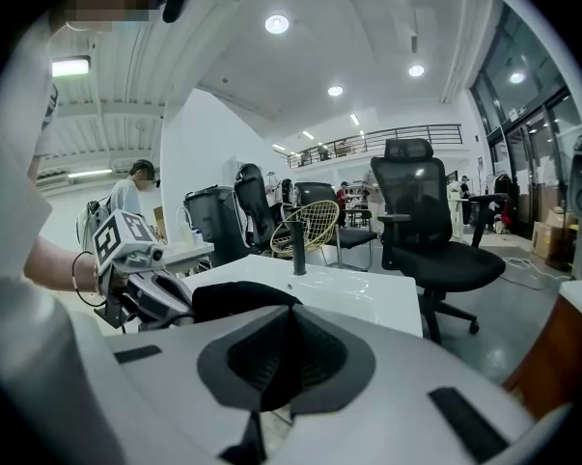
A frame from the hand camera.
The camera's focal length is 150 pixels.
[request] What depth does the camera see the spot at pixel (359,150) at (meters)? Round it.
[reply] Approx. 4.90 meters.
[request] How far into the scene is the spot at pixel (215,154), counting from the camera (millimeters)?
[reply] Approx. 2534 millimeters.
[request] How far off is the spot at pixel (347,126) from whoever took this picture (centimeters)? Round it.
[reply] Approx. 481 centimeters.
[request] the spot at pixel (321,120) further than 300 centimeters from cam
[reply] Yes.
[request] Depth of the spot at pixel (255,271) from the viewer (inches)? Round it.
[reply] Approx. 22 inches.
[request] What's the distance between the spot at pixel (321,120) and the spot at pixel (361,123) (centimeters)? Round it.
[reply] Approx. 157 centimeters.
